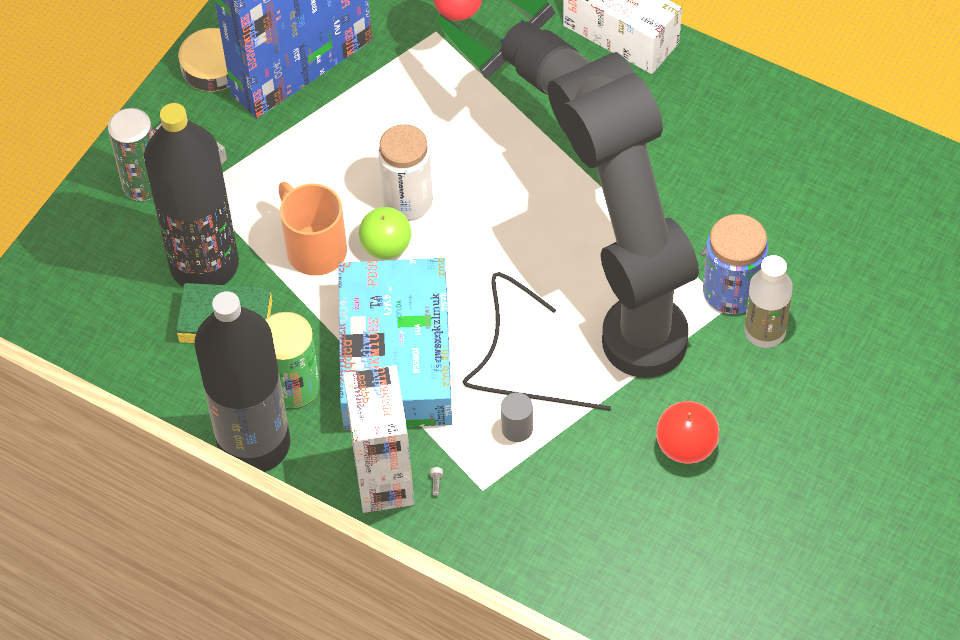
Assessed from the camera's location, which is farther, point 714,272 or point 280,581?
point 714,272

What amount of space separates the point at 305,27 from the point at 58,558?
0.748 metres

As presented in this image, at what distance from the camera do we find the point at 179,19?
428.6 cm

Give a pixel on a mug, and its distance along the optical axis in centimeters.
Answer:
[312,228], 319.3 centimeters

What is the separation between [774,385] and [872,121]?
424 mm

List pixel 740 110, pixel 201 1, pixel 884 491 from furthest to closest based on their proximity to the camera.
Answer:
pixel 201 1, pixel 740 110, pixel 884 491

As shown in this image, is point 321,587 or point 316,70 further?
point 316,70

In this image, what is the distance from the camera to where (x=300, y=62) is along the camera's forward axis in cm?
327.4

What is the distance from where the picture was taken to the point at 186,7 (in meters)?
4.299

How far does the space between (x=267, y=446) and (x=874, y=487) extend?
2.357ft

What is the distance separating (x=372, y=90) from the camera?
10.868 ft

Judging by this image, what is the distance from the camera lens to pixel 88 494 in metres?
2.969

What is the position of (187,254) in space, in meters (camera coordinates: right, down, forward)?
(-0.358, -0.080, 3.081)

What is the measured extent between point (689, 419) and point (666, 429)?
3.0 cm

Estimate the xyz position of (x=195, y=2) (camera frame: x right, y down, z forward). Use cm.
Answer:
(-48.6, -54.2, 430.5)

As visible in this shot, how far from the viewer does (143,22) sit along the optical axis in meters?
4.284

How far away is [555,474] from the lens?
9.845 ft

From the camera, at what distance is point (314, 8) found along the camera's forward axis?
10.542 feet
